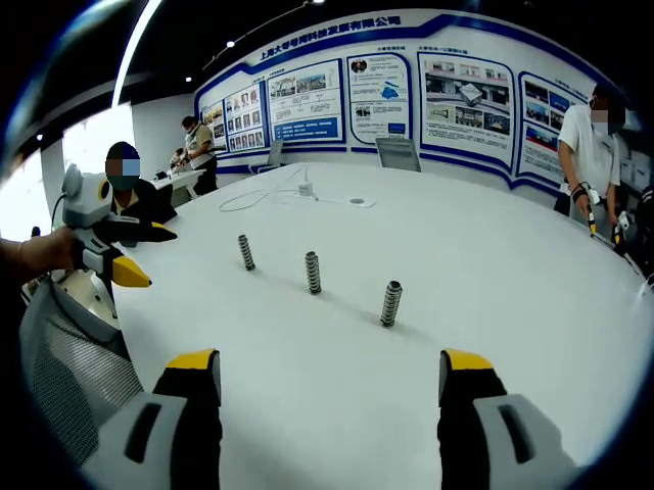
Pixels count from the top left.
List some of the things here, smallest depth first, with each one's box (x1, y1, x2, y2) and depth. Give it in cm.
metal spring: [380, 281, 403, 328]; 19.5 cm
metal spring: [306, 251, 322, 294]; 24.9 cm
metal spring: [238, 235, 255, 271]; 30.2 cm
gray mesh chair: [375, 138, 421, 173]; 145.3 cm
gray mesh chair: [248, 139, 284, 174]; 260.2 cm

